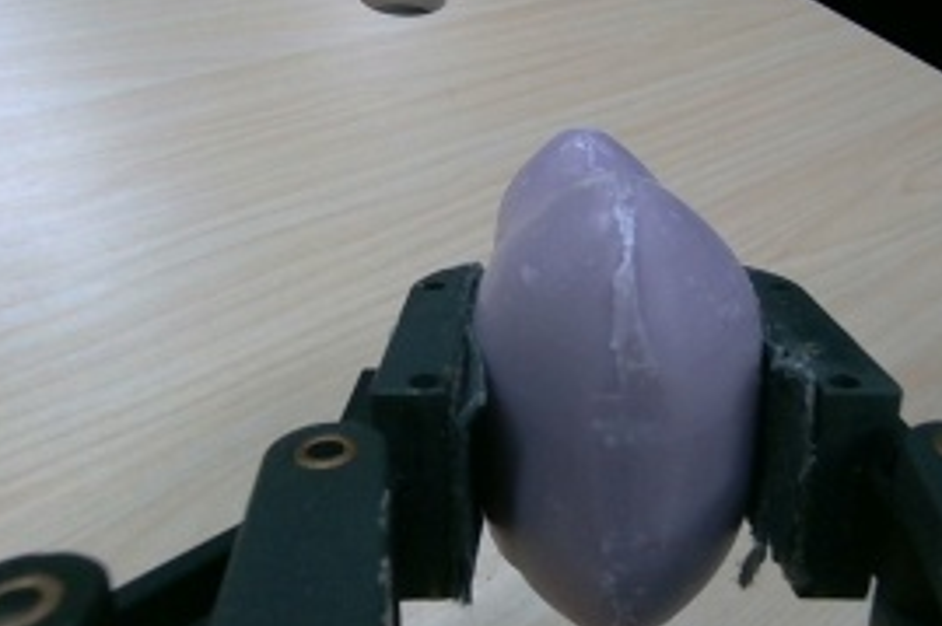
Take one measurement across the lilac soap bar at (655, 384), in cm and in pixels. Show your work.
True size ≈ 2.7 cm
Edges: (492, 384), (754, 384)
Apparent size = 754 - 492 = 262 px
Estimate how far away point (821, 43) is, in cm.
48.8
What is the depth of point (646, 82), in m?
0.419
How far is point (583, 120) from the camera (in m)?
0.382
